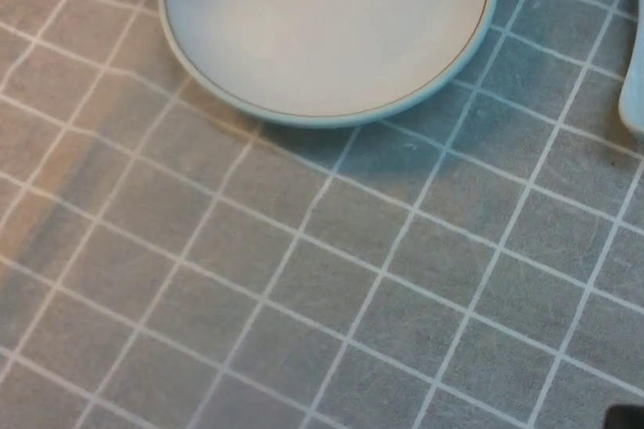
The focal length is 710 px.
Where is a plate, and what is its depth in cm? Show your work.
Position in the image: (323, 51)
Edge pixels: (174, 51), (474, 51)
Apparent span = 474 - 174 = 300 px
Real span ≈ 16.0 cm
Depth = focal length × real span / apparent span = 710 × 16.0 / 300 = 37.9 cm
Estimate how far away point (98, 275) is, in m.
0.364
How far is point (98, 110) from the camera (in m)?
0.391
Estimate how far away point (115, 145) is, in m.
0.385
